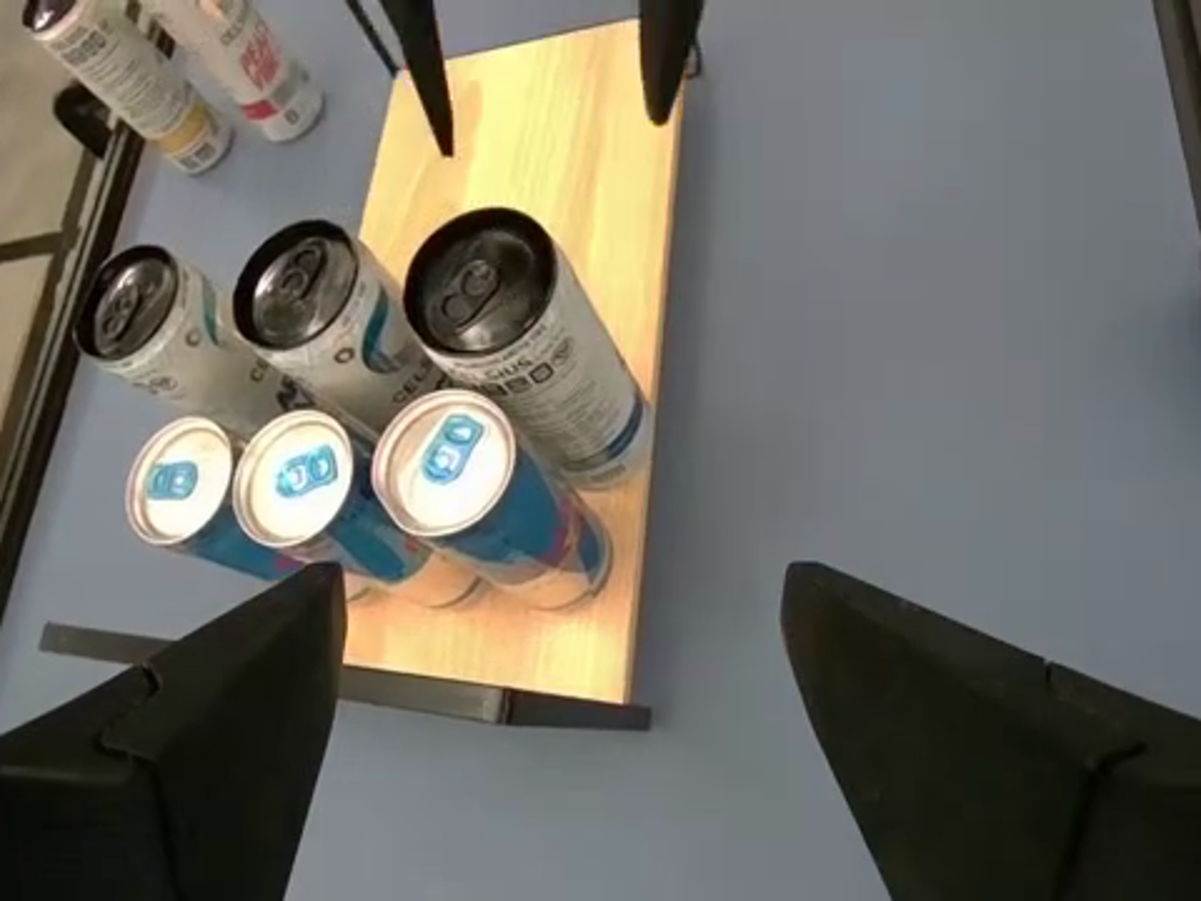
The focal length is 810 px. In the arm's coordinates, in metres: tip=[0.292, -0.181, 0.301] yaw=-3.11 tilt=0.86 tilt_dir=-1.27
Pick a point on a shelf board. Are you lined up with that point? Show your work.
Shelf board: pixel (546, 153)
Where the gripper would land if lowered straight down: (715, 785)
Offset right in the picture ≈ -0.048 m
Offset up in the picture ≈ 0.329 m
Picture right, in the arm's axes = (cos(yaw), sin(yaw)) = (cos(-3.11), sin(-3.11)) = (-1.000, -0.032)
Picture up, in the arm's axes = (-sin(yaw), cos(yaw)) = (0.032, -1.000)
Move = offset right * picture right + offset up * picture up = -0.048 * (-1.000, -0.032) + 0.329 * (0.032, -1.000) = (0.059, -0.327) m
Goal = tip + move = (0.292, -0.181) + (0.059, -0.327) = (0.351, -0.508) m
Distance to move = sqrt(0.059^2 + (-0.327)^2) = 0.332 m
Lined up (within 0.02 m)? 0.332 >= 0.02, so no
